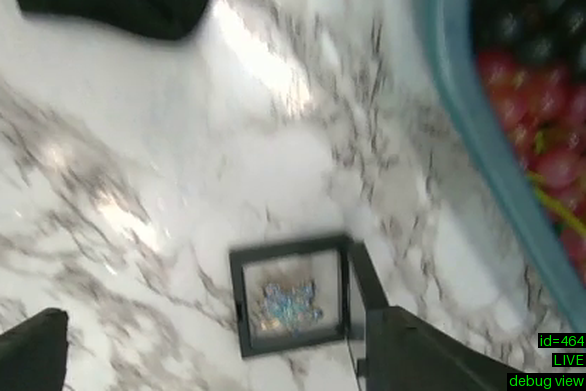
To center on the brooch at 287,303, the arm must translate right.
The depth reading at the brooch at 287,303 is 32.6 cm.
